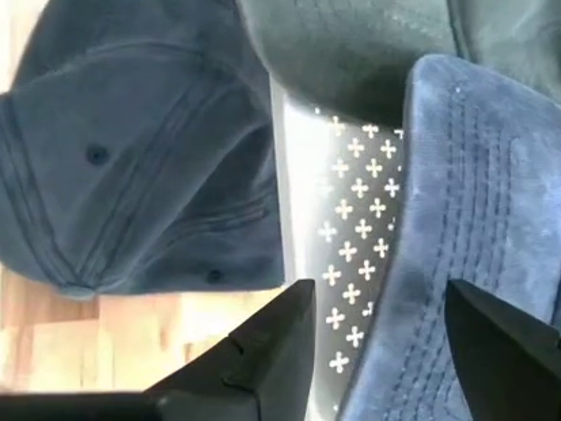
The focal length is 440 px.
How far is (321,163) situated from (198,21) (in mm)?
133

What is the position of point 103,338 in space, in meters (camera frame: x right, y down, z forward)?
(-0.095, 0.070, 0.255)

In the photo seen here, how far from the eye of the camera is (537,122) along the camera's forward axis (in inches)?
5.25

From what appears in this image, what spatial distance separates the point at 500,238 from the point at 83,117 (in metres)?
0.181

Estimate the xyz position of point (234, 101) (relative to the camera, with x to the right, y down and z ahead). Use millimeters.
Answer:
(-24, -58, 243)

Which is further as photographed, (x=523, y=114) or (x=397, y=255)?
(x=523, y=114)

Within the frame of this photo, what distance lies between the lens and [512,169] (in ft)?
0.398

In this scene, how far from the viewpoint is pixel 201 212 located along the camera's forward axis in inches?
9.93

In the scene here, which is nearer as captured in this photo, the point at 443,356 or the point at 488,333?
the point at 488,333

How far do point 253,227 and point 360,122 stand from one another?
0.365 feet

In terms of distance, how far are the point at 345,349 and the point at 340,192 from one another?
0.058 m

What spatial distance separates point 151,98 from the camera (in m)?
0.226

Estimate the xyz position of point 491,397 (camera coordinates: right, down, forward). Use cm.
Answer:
(3.8, 3.4, 7.5)

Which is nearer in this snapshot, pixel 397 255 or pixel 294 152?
pixel 397 255

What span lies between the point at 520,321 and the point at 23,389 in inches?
9.79

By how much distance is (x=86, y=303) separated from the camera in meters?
0.253

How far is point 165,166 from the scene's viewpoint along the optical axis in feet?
0.762

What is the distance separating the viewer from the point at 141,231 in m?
0.234

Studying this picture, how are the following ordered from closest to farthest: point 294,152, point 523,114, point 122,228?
point 523,114, point 294,152, point 122,228

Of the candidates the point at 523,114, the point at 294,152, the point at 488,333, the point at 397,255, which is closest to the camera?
the point at 488,333

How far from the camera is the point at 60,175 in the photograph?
0.678 ft

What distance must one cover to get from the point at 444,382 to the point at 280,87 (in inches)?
4.31

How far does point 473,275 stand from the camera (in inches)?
4.40
